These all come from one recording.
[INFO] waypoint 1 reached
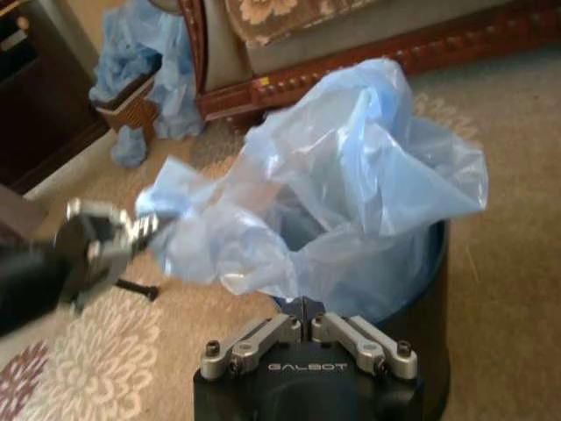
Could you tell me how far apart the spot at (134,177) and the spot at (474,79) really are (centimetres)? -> around 129.4 centimetres
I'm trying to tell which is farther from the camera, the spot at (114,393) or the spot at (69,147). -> the spot at (69,147)
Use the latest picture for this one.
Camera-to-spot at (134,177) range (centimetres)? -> around 126.7 centimetres
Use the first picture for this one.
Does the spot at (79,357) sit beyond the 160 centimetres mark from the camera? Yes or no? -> no
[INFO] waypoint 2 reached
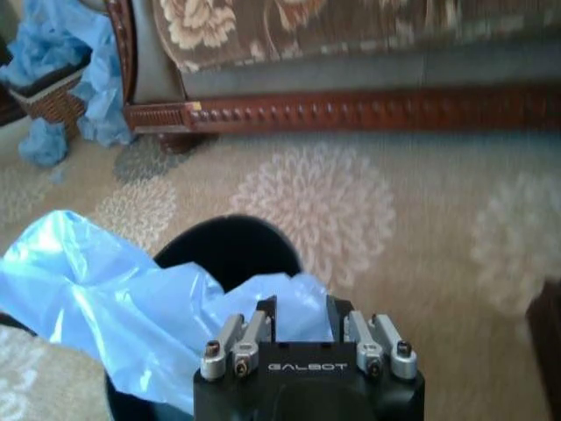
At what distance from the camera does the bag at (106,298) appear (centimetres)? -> around 25.9 centimetres
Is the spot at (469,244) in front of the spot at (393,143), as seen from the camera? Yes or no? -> yes
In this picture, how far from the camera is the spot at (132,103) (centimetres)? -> around 95.6 centimetres
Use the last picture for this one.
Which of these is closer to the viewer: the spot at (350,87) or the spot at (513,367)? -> the spot at (513,367)
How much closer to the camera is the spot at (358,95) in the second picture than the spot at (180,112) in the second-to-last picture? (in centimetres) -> 47.1 centimetres
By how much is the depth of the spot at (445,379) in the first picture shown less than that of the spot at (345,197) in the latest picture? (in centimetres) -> 36.4 centimetres
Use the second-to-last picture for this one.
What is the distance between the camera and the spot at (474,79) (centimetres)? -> around 78.8 centimetres
